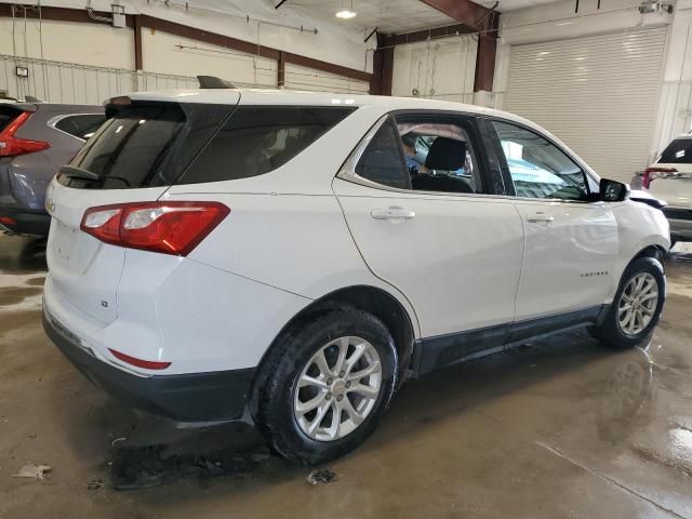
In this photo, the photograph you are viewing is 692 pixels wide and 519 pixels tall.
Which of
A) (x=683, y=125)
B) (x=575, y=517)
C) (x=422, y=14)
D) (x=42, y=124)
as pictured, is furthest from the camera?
(x=422, y=14)

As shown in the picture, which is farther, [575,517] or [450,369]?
[450,369]

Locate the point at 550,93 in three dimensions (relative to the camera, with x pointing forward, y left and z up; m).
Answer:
(11.67, -4.46, 3.62)

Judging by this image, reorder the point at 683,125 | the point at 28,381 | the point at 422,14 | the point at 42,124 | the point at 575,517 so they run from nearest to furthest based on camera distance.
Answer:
the point at 575,517 → the point at 28,381 → the point at 42,124 → the point at 683,125 → the point at 422,14

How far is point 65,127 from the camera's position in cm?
507

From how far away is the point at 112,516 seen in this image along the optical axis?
6.52 ft

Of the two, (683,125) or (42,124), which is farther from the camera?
(683,125)

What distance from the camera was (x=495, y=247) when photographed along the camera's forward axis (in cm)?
271

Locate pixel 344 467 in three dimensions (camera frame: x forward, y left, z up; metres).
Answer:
(2.35, 0.01, -0.91)

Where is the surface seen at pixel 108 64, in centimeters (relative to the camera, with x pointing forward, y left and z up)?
(1023, 453, 373)

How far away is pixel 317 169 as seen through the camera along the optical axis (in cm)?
215

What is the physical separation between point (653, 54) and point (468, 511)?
35.1 ft

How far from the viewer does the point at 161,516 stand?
2.00 meters

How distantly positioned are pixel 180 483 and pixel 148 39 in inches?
407

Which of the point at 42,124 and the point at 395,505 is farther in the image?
the point at 42,124

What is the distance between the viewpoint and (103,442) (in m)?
2.47

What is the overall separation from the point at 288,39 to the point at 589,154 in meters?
7.11

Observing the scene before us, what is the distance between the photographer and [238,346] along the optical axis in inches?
76.7

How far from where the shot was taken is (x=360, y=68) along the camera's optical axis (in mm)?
14102

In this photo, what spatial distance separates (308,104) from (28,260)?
16.2 feet

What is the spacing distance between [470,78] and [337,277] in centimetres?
1180

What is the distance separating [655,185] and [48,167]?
711 centimetres

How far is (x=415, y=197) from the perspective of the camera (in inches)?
95.4
